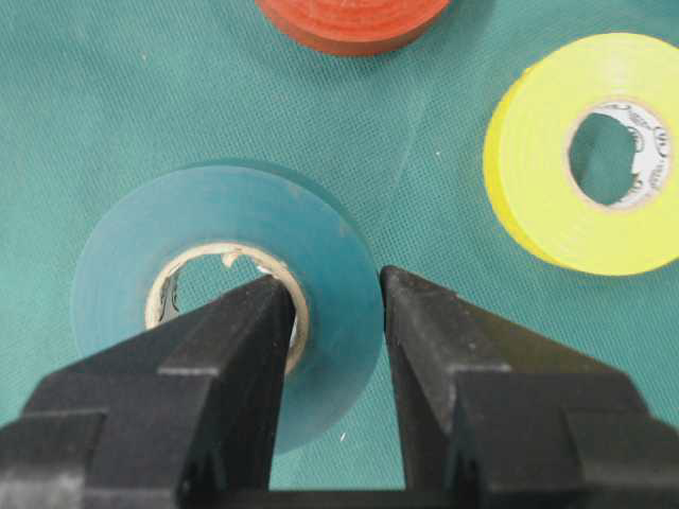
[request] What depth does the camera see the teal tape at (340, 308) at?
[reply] 156 mm
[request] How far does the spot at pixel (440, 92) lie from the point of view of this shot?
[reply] 226 mm
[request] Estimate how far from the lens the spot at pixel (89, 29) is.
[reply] 217 mm
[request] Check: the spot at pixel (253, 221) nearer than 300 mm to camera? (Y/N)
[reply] Y
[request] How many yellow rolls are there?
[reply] There is one yellow roll.
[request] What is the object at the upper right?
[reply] A roll of tape.
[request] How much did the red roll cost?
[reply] I can't tell its price from the photo.
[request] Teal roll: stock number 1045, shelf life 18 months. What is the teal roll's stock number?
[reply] 1045
